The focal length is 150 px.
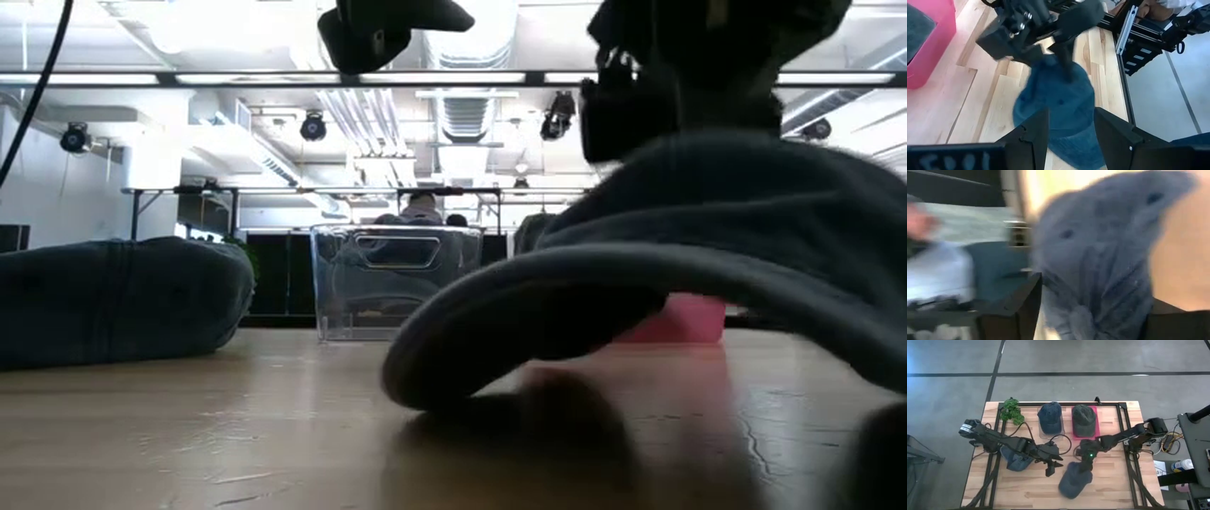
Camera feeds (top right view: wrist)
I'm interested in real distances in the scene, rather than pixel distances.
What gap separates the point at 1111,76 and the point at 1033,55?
0.27m

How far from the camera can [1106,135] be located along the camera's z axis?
0.280 feet

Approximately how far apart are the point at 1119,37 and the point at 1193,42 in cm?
301.8

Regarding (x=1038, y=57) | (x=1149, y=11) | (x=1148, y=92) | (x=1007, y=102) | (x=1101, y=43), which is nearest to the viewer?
(x=1038, y=57)

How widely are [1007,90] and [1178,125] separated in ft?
6.28

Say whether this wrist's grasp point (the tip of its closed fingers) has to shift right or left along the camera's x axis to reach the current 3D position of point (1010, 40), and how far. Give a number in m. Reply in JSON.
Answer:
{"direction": "left", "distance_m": 0.065}

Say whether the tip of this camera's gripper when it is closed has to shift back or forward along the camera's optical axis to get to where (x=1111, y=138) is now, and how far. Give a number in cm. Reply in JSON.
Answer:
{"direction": "back", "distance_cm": 3.0}

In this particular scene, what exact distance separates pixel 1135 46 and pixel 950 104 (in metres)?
0.62

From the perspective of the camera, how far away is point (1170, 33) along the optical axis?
1.876ft

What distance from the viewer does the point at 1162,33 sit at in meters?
0.60

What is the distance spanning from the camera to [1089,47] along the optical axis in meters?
0.47

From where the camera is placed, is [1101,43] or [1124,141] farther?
[1101,43]

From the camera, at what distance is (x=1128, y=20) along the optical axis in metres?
0.48

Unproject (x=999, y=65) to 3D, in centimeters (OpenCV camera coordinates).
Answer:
(-13.3, -4.5, 33.5)

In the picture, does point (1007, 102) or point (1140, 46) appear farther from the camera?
point (1140, 46)

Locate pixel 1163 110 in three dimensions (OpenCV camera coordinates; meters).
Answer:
(1.128, 0.259, 1.646)

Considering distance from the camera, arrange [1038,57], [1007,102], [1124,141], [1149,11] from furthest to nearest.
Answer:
1. [1149,11]
2. [1007,102]
3. [1038,57]
4. [1124,141]

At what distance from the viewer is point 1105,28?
0.55 meters

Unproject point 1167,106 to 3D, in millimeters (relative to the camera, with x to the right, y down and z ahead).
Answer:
(1200, 229, 1690)

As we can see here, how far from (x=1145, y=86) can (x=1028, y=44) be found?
1831 millimetres

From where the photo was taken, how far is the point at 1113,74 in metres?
0.45

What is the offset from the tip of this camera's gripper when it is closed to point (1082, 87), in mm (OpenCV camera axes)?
(28, -17, 149)

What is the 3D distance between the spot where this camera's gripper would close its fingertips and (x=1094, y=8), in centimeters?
11.4

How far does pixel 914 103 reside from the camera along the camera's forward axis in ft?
0.82

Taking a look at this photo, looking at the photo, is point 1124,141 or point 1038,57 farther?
point 1038,57

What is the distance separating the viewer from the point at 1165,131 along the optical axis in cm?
150.5

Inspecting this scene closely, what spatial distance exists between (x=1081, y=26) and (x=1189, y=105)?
88.07 inches
